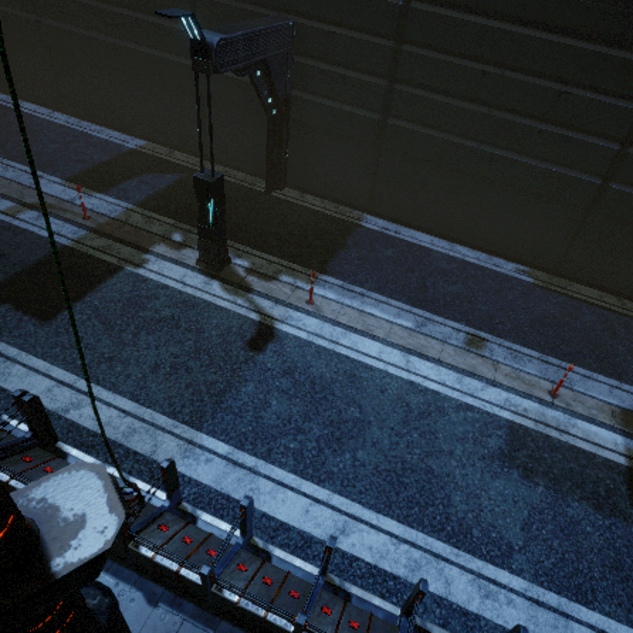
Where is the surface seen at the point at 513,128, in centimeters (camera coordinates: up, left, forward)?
(475, -497, 1058)

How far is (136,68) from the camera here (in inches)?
564

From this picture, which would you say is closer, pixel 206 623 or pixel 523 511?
pixel 206 623

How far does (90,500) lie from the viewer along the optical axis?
2335mm

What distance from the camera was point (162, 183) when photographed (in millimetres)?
14109

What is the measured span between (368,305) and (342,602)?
20.3ft

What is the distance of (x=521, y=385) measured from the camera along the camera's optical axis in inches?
376

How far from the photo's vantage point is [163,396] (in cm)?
876

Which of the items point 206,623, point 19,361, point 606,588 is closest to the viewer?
point 206,623

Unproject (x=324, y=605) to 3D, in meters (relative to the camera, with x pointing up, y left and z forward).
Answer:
(-3.62, -0.14, 6.19)

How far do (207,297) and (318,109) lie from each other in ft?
20.6

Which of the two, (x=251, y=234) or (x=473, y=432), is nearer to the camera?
(x=473, y=432)

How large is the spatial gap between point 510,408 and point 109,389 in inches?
302

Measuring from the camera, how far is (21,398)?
23.1 ft

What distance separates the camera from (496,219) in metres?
12.5

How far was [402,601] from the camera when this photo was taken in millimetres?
6682

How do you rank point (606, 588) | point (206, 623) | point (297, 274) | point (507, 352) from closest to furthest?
1. point (206, 623)
2. point (606, 588)
3. point (507, 352)
4. point (297, 274)

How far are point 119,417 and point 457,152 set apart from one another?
9.92 m

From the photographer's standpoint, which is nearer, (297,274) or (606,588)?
(606,588)

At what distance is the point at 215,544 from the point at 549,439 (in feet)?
20.5

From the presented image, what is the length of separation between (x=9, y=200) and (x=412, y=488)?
1243 cm

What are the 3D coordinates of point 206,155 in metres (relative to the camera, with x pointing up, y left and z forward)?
(5.65, 3.76, 15.78)

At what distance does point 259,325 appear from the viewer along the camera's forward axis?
10209 mm
